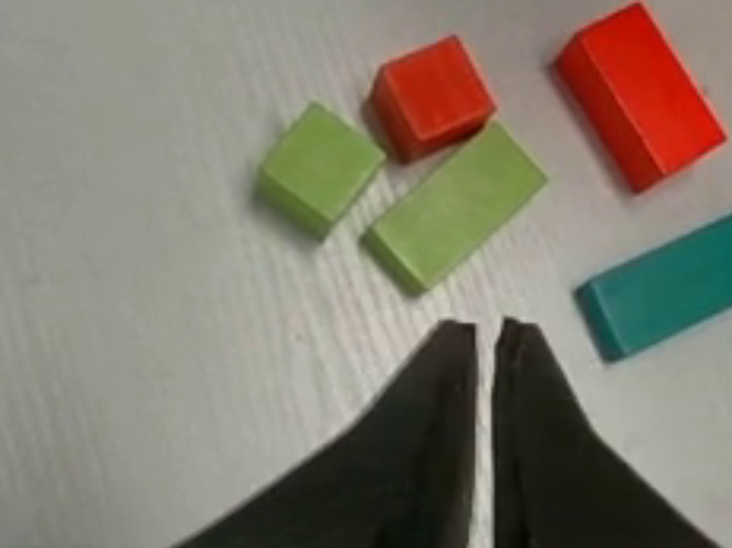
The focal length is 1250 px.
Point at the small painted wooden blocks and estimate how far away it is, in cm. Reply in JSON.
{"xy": [635, 93], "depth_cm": 36.4}
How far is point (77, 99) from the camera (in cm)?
34.6
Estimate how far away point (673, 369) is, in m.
0.373
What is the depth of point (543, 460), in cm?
10.0
